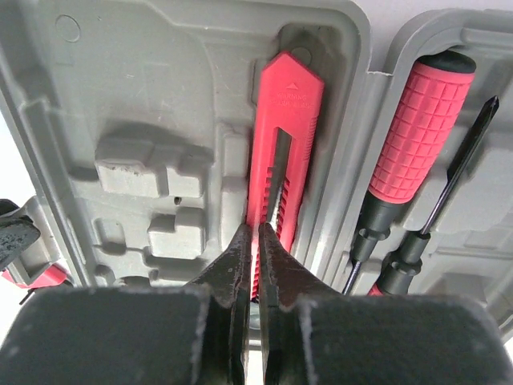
If someone wrongly assumed the red-handled screwdriver seen at [438, 82] and the thin screwdriver seen at [403, 264] were equally far from the camera, would they underestimate or overestimate how big the red-handled screwdriver seen at [438, 82] is compared with the thin screwdriver seen at [403, 264]?
Answer: overestimate
If the image were rotated by four quarter turns, would the thin screwdriver seen at [403, 264] sit on the right or left?
Answer: right
Of the gripper's left or right sides in the wrist camera view, which one lacks the red-handled screwdriver seen at [438, 82]?
Answer: left
If the camera were level and pointing due north, would the red-handled screwdriver seen at [438, 82] be toward the east or west?
Answer: east
If they were matching objects, which would take up more pixels in this wrist-camera shot, the red-handled screwdriver seen at [438, 82] or the thin screwdriver seen at [403, 264]?
Answer: the red-handled screwdriver
If you crop this photo from the top edge downward, is the red-handled screwdriver seen at [438, 82] the last of the two to be cut away, compared with the thin screwdriver seen at [403, 264]?
Answer: no
